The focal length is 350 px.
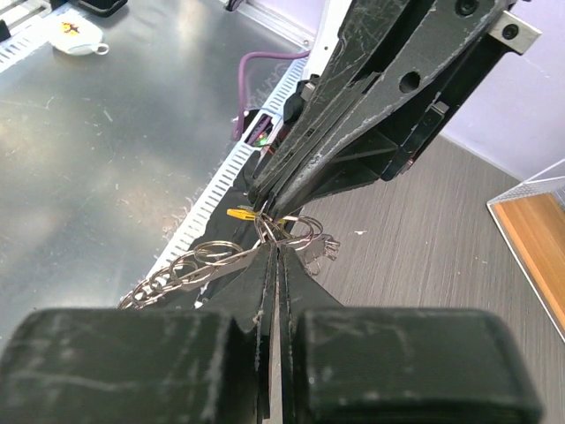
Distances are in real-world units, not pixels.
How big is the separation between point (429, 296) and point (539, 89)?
1.452ft

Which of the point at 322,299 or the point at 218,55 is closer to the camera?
the point at 322,299

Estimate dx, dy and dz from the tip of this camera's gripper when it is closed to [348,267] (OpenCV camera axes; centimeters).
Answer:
(9.9, 6.5, 36.6)

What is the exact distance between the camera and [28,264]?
15.32 inches

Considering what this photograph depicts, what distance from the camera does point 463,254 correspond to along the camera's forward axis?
59.6 cm

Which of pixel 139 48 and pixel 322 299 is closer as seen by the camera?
pixel 322 299

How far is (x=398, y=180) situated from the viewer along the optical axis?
2.064ft

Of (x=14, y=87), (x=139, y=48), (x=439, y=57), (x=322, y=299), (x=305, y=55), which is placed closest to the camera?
(x=322, y=299)

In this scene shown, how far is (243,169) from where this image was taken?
0.534m

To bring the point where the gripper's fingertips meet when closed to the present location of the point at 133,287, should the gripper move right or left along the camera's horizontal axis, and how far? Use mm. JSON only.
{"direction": "left", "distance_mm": 177}

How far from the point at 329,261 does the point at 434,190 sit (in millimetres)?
278

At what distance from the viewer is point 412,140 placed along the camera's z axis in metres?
0.177

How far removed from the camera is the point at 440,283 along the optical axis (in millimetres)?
554

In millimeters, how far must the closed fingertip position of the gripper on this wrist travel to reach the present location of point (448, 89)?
115

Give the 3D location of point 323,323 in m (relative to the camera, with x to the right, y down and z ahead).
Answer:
(0.004, 0.011, 0.034)

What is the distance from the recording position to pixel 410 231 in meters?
0.583

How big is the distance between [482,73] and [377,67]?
5.3 cm

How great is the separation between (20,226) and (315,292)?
0.447m

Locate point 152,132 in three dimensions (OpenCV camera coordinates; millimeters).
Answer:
(-197, -119, 515)

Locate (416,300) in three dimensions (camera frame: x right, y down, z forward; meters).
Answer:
(0.202, 0.136, 0.525)

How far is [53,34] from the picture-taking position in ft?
1.677

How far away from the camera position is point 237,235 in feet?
1.585

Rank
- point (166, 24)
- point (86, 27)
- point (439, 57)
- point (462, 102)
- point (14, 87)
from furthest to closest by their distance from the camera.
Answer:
point (166, 24) → point (86, 27) → point (14, 87) → point (462, 102) → point (439, 57)

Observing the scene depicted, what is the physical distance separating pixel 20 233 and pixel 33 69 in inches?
10.29

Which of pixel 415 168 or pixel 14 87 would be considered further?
pixel 415 168

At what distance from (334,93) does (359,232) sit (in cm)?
42.3

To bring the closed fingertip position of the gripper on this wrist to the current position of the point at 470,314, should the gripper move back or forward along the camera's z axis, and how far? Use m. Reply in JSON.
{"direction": "back", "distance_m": 0.115}
